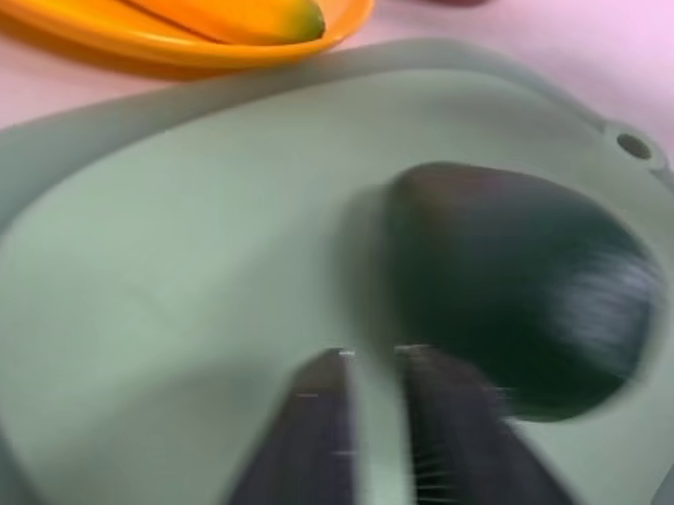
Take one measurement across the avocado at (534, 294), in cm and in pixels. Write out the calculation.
Real span ≈ 8.7 cm
Edge pixels: (386, 193), (640, 366)
Span in the image = √((640 - 386)² + (366 - 193)²) = 307 px
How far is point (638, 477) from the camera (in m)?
0.168
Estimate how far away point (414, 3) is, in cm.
33.5
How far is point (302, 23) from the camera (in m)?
0.227
